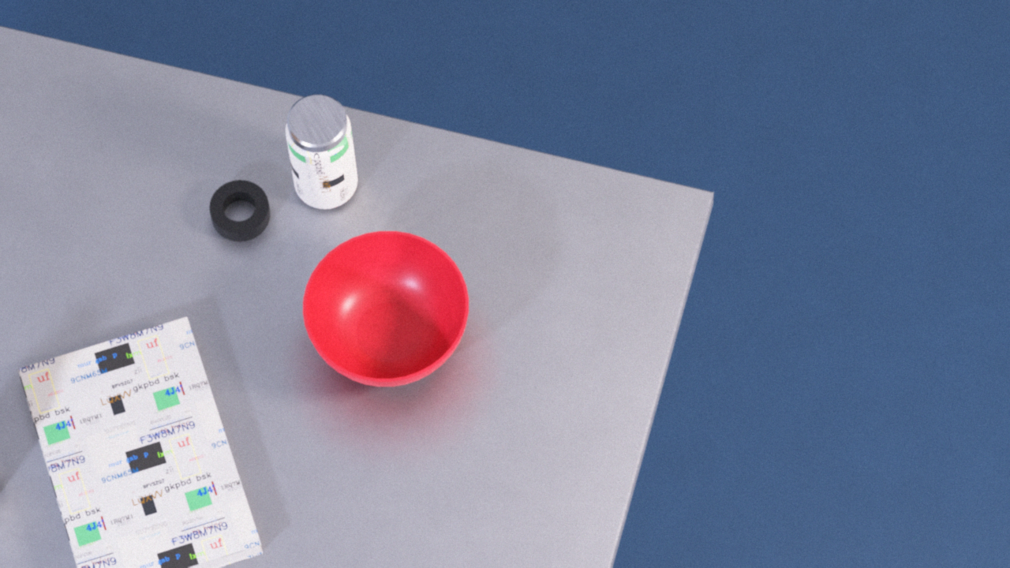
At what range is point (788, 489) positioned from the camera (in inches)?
168.38

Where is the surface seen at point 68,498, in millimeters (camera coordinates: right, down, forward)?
(-409, 200, 3311)

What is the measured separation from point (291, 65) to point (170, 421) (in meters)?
1.265

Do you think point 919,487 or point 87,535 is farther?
point 919,487

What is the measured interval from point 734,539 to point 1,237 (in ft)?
3.807

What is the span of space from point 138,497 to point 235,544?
10.4 centimetres

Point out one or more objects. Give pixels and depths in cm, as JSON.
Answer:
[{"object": "jar", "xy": [321, 151], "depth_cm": 335.0}, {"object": "bowl", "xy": [386, 308], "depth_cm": 341.0}]

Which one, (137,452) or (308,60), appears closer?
(137,452)

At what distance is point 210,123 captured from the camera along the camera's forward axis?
350.3 cm

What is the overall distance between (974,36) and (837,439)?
23.22 inches

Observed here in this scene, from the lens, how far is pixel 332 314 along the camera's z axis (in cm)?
339.3

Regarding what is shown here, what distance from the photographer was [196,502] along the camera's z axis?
3.307 metres

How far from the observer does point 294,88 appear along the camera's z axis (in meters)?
4.524

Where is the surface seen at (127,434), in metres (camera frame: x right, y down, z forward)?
(-0.356, 0.142, 3.337)

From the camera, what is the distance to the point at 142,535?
3.294 m

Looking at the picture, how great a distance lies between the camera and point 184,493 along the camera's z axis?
10.862ft

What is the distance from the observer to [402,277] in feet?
11.186

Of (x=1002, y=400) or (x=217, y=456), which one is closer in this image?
(x=217, y=456)
